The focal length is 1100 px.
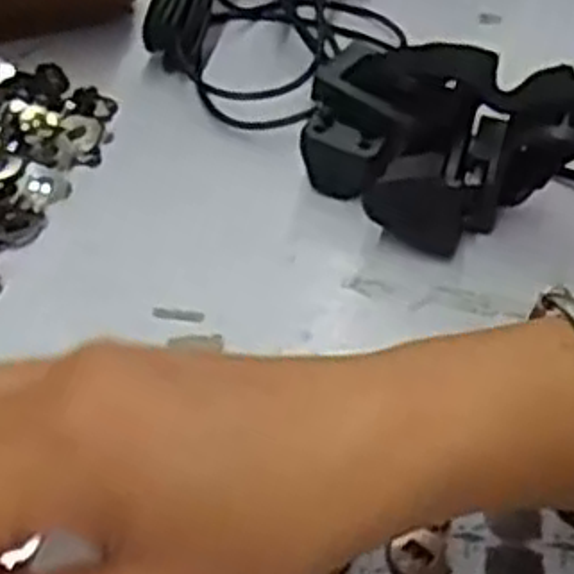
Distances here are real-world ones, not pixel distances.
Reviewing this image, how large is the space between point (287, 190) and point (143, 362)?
0.202 m

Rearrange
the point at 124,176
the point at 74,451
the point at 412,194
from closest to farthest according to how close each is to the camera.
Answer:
1. the point at 74,451
2. the point at 412,194
3. the point at 124,176

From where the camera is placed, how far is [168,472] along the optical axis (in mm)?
259

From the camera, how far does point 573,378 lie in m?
0.282

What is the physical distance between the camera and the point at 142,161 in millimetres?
477

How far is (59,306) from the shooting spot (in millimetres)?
419

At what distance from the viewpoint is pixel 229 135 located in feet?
1.582

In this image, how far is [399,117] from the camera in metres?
0.429

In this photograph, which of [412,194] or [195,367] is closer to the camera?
[195,367]

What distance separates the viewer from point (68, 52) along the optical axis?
0.520 meters

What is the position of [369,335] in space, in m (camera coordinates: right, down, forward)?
(0.030, 0.018, 0.408)

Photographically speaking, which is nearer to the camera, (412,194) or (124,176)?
(412,194)

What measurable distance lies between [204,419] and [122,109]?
262 mm

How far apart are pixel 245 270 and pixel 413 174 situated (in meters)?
0.075

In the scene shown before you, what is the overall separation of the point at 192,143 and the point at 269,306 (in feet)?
0.340

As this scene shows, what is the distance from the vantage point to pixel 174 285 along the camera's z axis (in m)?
0.427

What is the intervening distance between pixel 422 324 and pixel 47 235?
0.151 m

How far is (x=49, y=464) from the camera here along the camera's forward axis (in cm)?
25.8

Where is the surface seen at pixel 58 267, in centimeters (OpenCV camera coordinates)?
(-8.7, -0.8, 43.0)

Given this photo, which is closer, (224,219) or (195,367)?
(195,367)

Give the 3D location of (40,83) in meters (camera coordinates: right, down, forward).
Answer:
(-0.109, -0.091, 0.497)

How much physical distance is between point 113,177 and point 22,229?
1.85 inches

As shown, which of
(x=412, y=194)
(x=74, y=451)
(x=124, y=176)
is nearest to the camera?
(x=74, y=451)
